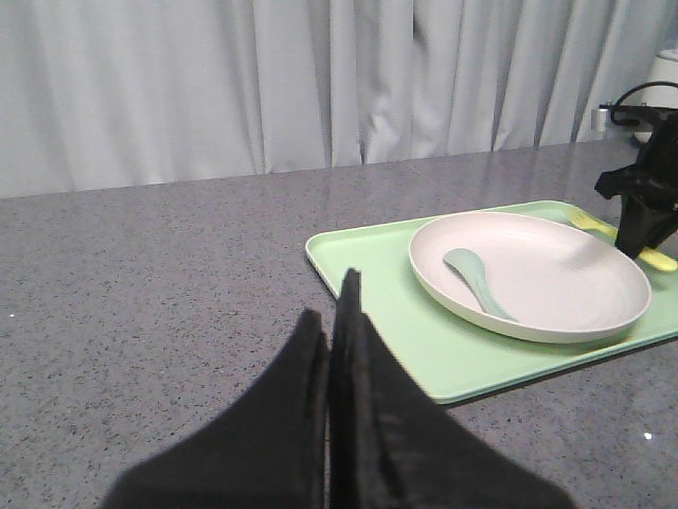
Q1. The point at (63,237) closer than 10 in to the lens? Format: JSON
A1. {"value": false}

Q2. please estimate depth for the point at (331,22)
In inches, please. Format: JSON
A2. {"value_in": 28.7}

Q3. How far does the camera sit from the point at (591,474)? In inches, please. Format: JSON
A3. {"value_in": 13.3}

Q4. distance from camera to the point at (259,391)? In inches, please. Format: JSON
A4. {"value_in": 3.2}

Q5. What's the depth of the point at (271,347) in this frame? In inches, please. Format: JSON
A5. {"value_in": 17.1}

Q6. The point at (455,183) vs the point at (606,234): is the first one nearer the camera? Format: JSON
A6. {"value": false}

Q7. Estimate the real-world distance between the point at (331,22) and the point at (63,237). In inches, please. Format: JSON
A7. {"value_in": 17.5}

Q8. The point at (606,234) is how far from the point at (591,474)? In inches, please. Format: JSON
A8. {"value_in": 14.8}

